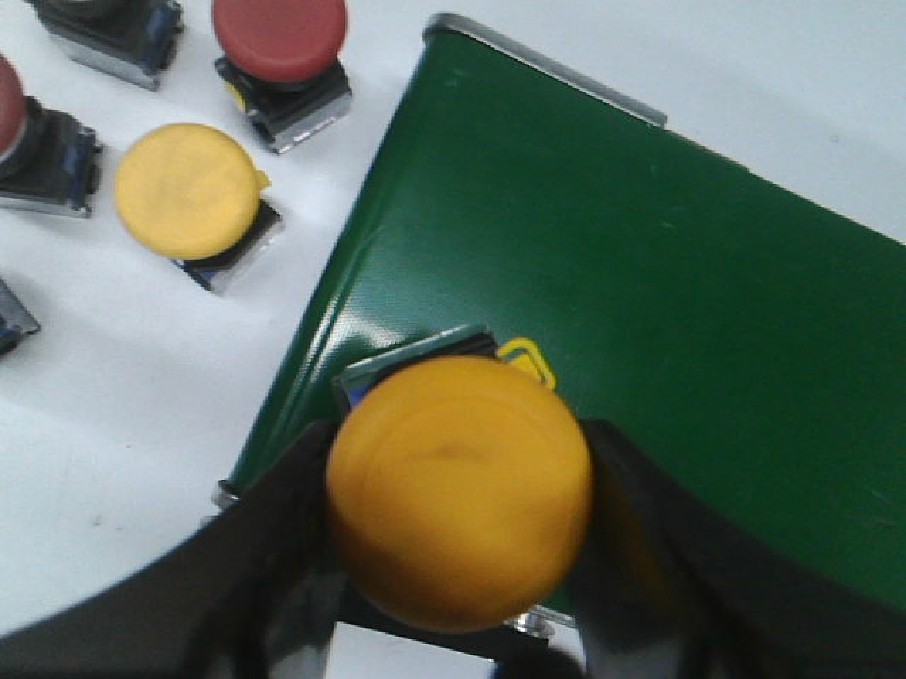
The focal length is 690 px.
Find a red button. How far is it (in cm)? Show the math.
Position in the image: (281, 41)
Edge pixels: (218, 41), (343, 41)
Apparent span = 343 - 218 = 125 px
Physical span: about 3.4 cm
Depth = focal length * physical span / apparent span = 690 * 3.4 / 125 = 18.8 cm
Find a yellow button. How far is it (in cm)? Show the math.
Position in the image: (187, 187)
Edge pixels: (138, 142), (237, 241)
Apparent span = sqrt((237 - 138)^2 + (241 - 142)^2) = 140 px
Physical span: about 3.7 cm
Depth = focal length * physical span / apparent span = 690 * 3.7 / 140 = 18.2 cm
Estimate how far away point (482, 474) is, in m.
0.098
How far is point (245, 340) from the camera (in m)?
0.259
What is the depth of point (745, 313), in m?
0.222
